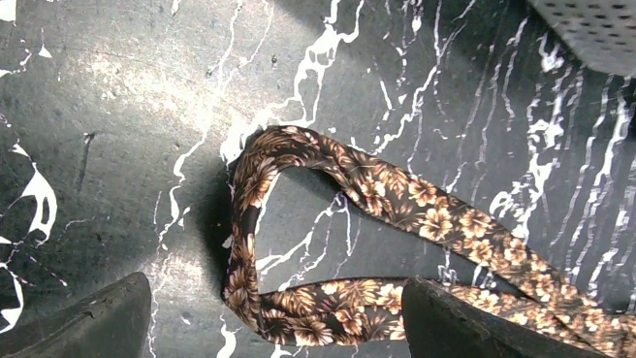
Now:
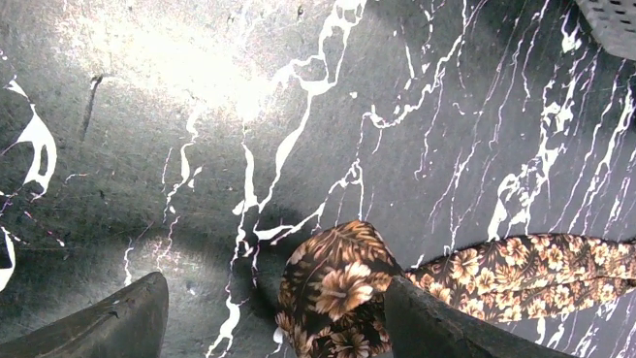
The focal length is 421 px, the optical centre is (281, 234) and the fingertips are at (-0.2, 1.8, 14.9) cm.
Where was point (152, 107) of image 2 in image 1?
[141, 156]
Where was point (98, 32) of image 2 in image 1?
[89, 96]
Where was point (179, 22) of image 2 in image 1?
[162, 80]
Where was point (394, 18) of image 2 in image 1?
[366, 57]
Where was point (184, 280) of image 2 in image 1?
[180, 312]
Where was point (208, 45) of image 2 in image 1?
[190, 97]
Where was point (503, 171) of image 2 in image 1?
[494, 189]
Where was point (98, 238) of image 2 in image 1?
[97, 276]
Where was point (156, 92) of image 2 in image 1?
[144, 143]
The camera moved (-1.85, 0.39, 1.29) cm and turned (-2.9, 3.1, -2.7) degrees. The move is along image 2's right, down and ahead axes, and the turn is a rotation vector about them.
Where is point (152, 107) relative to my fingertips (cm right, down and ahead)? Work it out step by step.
Match in image 1: (141, 156)
Lens distortion: small
Without the rotation = (141, 156) rotated by (2.9, -3.1, 2.7) degrees = (118, 125)
Shift in x = 118 − 152 = -34 px
Pixels from centre = 118 − 281 = -163 px
Depth = (focal length × move right − pixels from centre × move ahead) ÷ shift = (421 × (-1.85) − (-163) × 1.29) ÷ (-34) = (-778.85 − (-210.27)) ÷ (-34) = -568.58 ÷ (-34) = 16.7 cm
Right of the camera = (x − centre x) × depth ÷ focal length = (152 − 281) × 16.7 ÷ 421 = -5.1 cm
Down from the camera = (y − centre y) × depth ÷ focal length = (107 − 234) × 16.7 ÷ 421 = -5.0 cm
Offset = (right, down, depth) − fingertips = (-5.1, -5.0, 16.7) − (-0.2, 1.8, 14.9) = (-4.9, -6.8, 1.8) cm
Between the fingers? no
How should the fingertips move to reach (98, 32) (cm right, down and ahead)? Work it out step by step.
Match in image 1: (89, 96)
Lens distortion: small
Without the rotation = (89, 96) rotated by (2.9, -3.1, 2.7) degrees = (64, 58)
Shift in x = 64 − 98 = -34 px
Pixels from centre = 64 − 281 = -217 px
Depth = (focal length × move right − pixels from centre × move ahead) ÷ shift = (421 × (-1.85) − (-217) × 1.29) ÷ (-34) = (-778.85 − (-279.93)) ÷ (-34) = -498.92 ÷ (-34) = 14.7 cm
Right of the camera ≈ -6.5 cm
Down from the camera ≈ -7.2 cm
Offset = (right, down, depth) − fingertips = (-6.5, -7.2, 14.7) − (-0.2, 1.8, 14.9) = (-6.3, -9.0, -0.2) cm
Between the fingers? no
